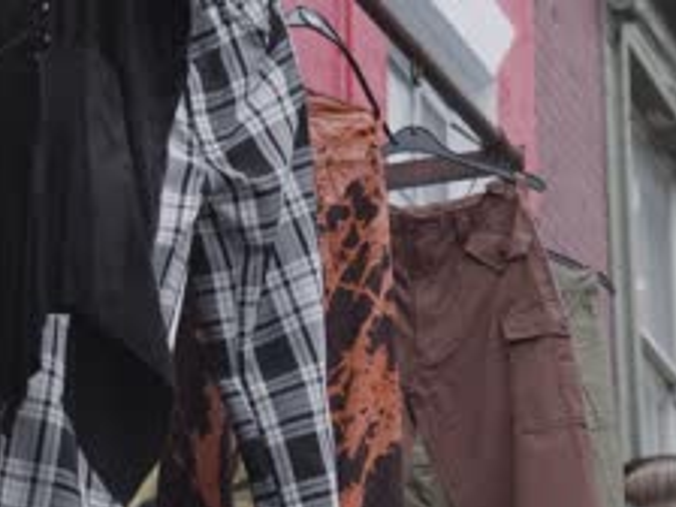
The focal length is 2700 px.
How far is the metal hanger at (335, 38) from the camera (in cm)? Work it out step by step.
Edges: (287, 14), (391, 133)
Real span ≈ 30.9 cm
Span in the image = √((391 - 287)² + (133 - 14)²) = 158 px
Distance from the camera = focal length · real span / span in the image = 2700 · 30.9 / 158 = 528.0 cm
